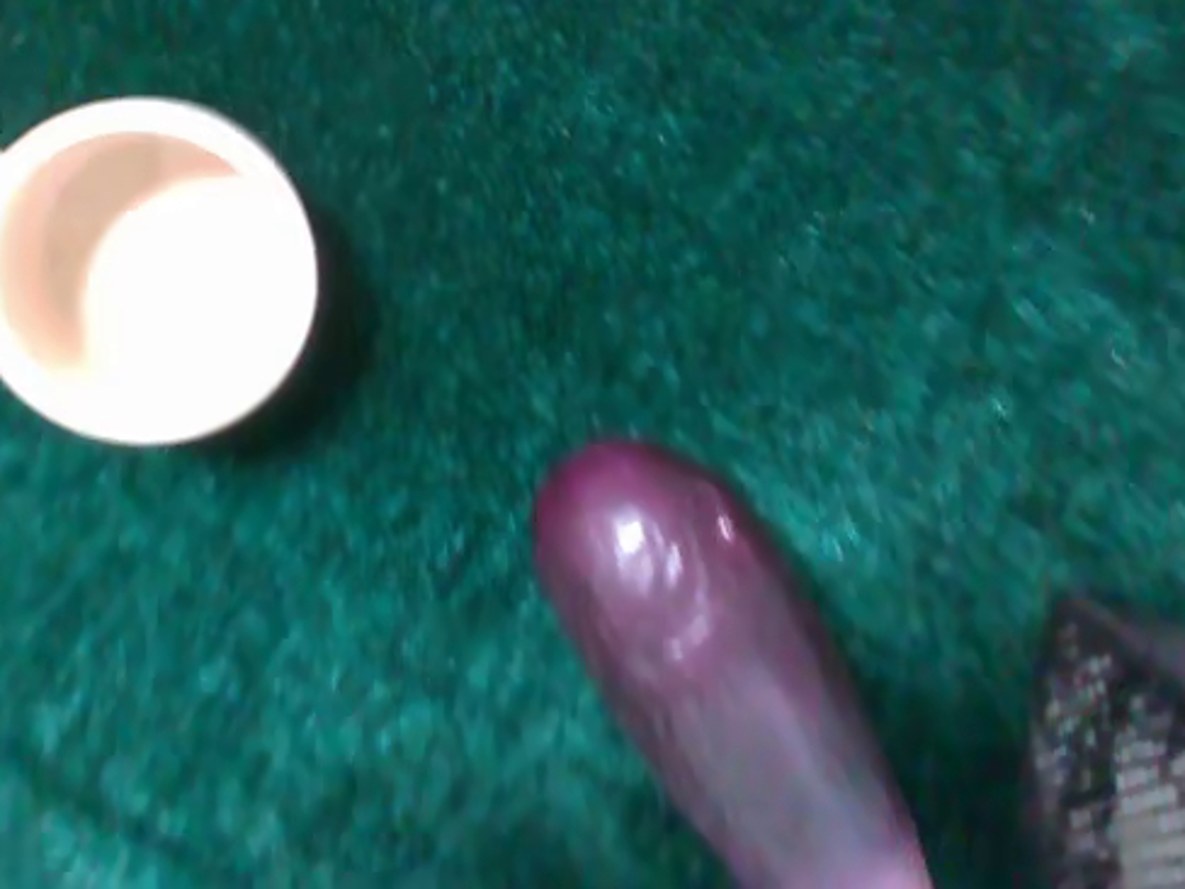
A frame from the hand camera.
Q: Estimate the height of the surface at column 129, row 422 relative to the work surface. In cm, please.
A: 3.7 centimetres
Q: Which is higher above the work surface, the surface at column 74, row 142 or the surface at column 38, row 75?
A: the surface at column 74, row 142
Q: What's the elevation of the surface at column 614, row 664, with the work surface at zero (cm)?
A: 3.3 centimetres
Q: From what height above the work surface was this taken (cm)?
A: 28.5 centimetres
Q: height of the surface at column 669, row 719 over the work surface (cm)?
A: 3.7 centimetres
